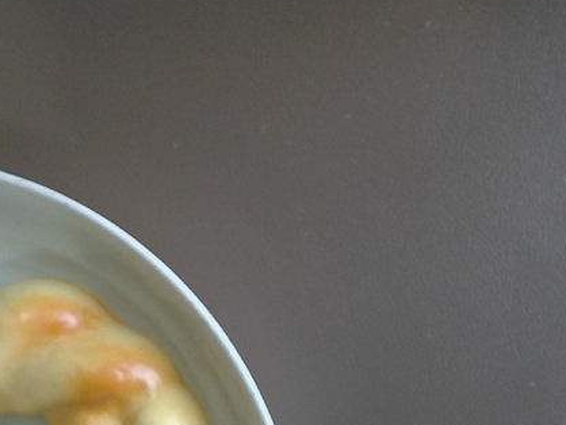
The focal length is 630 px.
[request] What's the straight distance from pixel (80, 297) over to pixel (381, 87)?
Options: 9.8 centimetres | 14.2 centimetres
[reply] 9.8 centimetres
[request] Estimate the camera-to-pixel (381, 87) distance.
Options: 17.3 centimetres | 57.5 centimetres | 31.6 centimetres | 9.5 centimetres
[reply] 17.3 centimetres
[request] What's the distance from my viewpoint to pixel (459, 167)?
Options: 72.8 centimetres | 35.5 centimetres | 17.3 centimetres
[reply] 17.3 centimetres
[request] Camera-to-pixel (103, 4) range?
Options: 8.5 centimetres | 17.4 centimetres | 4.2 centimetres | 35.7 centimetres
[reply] 17.4 centimetres
